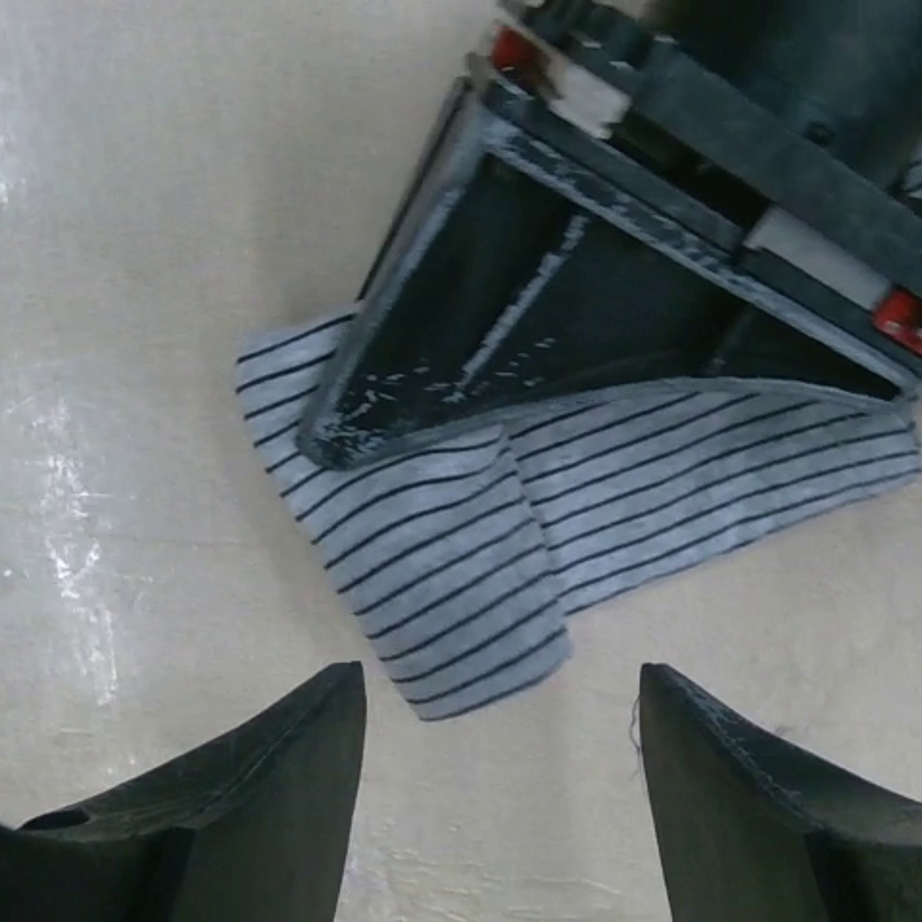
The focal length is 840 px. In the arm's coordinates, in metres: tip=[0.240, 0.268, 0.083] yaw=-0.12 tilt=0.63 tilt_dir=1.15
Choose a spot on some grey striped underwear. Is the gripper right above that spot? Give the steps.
Grey striped underwear: pixel (496, 529)
Spot straight below the gripper: (463, 611)
Error right in the picture: about 0.009 m
Error up in the picture: about 0.017 m
Picture right, in the arm's axes = (cos(yaw), sin(yaw)) = (cos(-0.12), sin(-0.12)) = (0.993, -0.120)
Picture up, in the arm's axes = (-sin(yaw), cos(yaw)) = (0.120, 0.993)
Move = error right * picture right + error up * picture up = 0.009 * (0.993, -0.120) + 0.017 * (0.120, 0.993) = (0.011, 0.016) m
New position = tip + move = (0.240, 0.268) + (0.011, 0.016) = (0.251, 0.284) m
Distance to move = sqrt(0.011^2 + 0.016^2) = 0.019 m
Lined up (within 0.02 m)? 0.019 < 0.02, so yes
